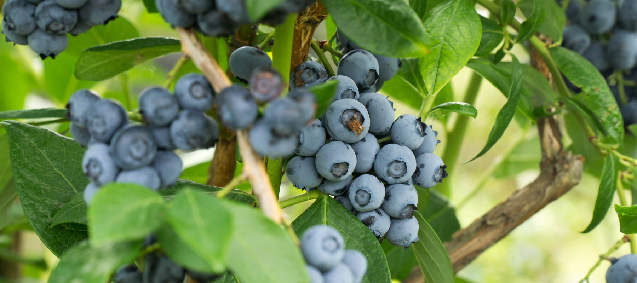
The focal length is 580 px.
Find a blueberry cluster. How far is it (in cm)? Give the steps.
Pixel: (144, 138)
Endpoints: (84, 154), (211, 106)
Span in the image = √((211 - 84)² + (154 - 106)²) = 136 px
Actual span ≈ 4.3 cm
Depth = focal length × actual span / span in the image = 580 × 4.3 / 136 = 18.3 cm
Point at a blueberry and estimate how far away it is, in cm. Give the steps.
Pixel: (194, 131)
Endpoints: (170, 130), (218, 131)
Span in the image = √((218 - 170)² + (131 - 130)²) = 48 px
Actual span ≈ 1.5 cm
Depth = focal length × actual span / span in the image = 580 × 1.5 / 48 = 18.1 cm
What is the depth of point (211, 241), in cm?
15.4
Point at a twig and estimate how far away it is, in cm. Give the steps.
Pixel: (242, 134)
Endpoints: (188, 29), (278, 222)
Span in the image = √((278 - 188)² + (222 - 29)²) = 213 px
Actual span ≈ 6.5 cm
Depth = focal length × actual span / span in the image = 580 × 6.5 / 213 = 17.7 cm
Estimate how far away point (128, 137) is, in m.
0.18
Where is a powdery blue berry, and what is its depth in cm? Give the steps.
Pixel: (322, 247)
Endpoints: (309, 228), (335, 266)
Span in the image = √((335 - 309)² + (266 - 228)²) = 46 px
Actual span ≈ 1.4 cm
Depth = focal length × actual span / span in the image = 580 × 1.4 / 46 = 17.7 cm
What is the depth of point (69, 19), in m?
0.24
